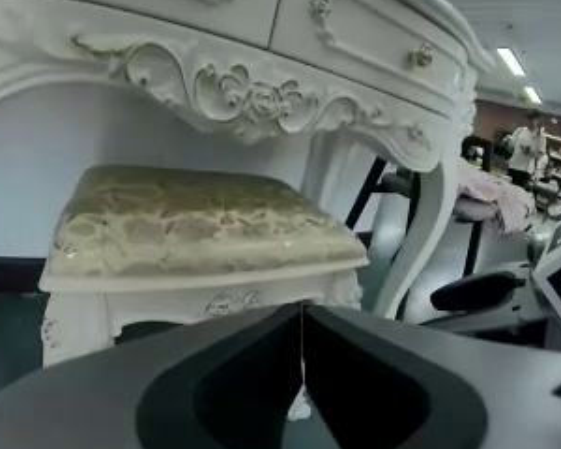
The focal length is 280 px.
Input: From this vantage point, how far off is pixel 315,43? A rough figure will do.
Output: 10 inches
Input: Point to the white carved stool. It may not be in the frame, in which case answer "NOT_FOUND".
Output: 201,223
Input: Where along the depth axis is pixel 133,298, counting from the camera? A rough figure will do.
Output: 10 inches
